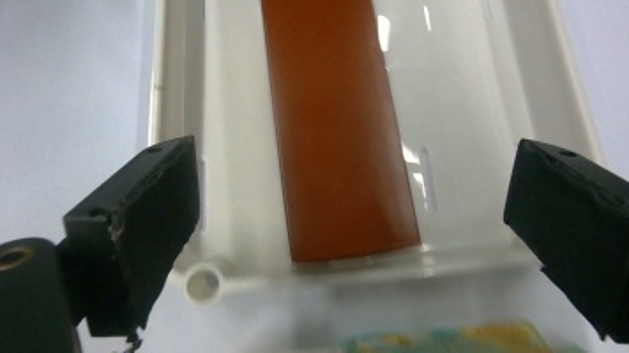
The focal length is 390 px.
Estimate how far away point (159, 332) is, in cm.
17.7
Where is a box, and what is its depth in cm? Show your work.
Location: (334, 106)
Endpoints: (272, 98), (390, 83)
Apparent size = √((390 - 272)² + (98 - 83)²) = 119 px
Physical size ≈ 4.8 cm
Distance from the camera = focal length · physical size / apparent size = 390 · 4.8 / 119 = 15.7 cm
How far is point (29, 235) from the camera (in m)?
0.182
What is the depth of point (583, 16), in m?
0.249
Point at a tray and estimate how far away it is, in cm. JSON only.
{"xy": [179, 62], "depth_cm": 19.4}
